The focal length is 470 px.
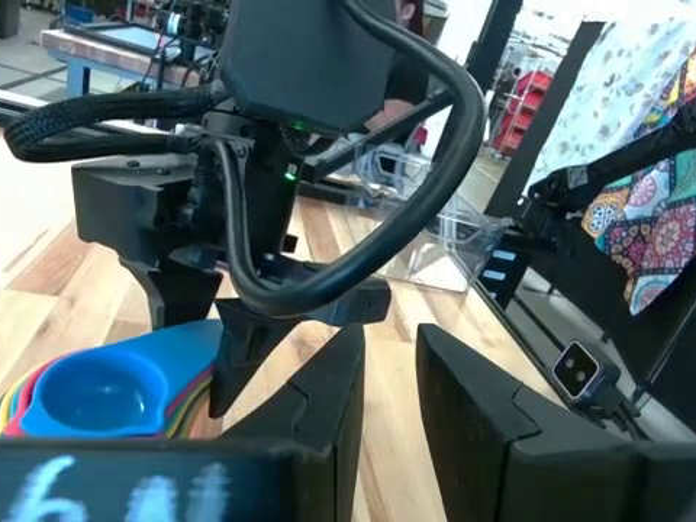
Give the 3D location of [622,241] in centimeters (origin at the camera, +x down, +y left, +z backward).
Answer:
(-11.2, -156.8, -264.9)

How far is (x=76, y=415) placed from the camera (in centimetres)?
20.3

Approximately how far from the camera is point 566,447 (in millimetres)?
56

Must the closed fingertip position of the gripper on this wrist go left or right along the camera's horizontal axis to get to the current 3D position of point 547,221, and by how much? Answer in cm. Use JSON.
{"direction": "right", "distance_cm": 36.2}

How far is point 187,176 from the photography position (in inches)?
7.67

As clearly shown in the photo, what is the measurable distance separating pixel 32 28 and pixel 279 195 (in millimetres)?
7056

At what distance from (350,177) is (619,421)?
0.559m

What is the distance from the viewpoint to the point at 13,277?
0.370 m

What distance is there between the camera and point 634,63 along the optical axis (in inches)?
110.17

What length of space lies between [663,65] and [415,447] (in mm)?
3077

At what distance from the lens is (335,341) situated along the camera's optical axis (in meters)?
0.092

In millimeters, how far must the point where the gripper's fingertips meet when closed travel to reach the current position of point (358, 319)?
97

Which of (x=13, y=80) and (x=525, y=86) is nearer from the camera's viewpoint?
(x=13, y=80)

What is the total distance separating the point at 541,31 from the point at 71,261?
537.2 centimetres

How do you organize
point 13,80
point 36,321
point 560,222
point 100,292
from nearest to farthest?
point 36,321 → point 100,292 → point 560,222 → point 13,80

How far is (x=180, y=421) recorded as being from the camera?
217 millimetres

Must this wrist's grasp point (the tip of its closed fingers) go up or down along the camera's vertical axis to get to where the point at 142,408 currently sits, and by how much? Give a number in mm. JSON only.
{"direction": "down", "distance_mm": 48}

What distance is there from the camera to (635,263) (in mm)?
2532

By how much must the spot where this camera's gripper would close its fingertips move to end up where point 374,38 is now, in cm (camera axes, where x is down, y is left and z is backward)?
(-9.5, 0.2, -4.9)

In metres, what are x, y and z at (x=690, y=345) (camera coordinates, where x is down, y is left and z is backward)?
(0.397, -1.604, -2.156)

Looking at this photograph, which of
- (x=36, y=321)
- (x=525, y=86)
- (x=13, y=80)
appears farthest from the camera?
(x=525, y=86)

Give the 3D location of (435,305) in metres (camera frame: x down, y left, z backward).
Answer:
(0.052, -0.103, -0.553)

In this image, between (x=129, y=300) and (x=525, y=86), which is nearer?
(x=129, y=300)

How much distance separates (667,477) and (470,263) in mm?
571

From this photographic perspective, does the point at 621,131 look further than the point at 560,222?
Yes

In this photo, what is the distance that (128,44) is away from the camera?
1.709 metres

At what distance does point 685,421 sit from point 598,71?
222.8cm
